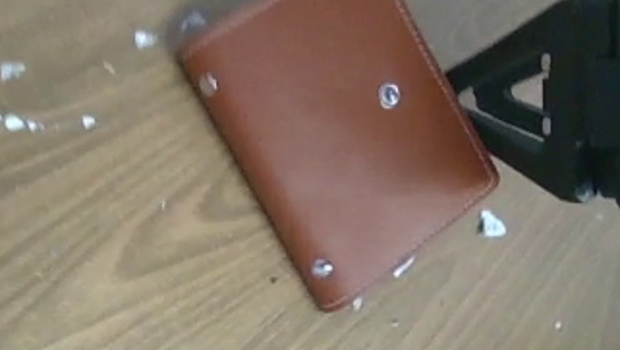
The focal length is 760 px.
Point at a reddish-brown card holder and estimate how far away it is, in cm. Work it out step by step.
Location: (360, 153)
Edge pixels: (248, 181), (441, 71)
Span in pixels = √((441 - 248)² + (181 - 71)²) = 222 px
Physical span ≈ 8.1 cm
Depth = focal length · physical span / span in pixels = 760 · 8.1 / 222 = 27.7 cm
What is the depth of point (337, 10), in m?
0.259
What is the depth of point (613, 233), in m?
0.413
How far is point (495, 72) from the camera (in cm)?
27.2
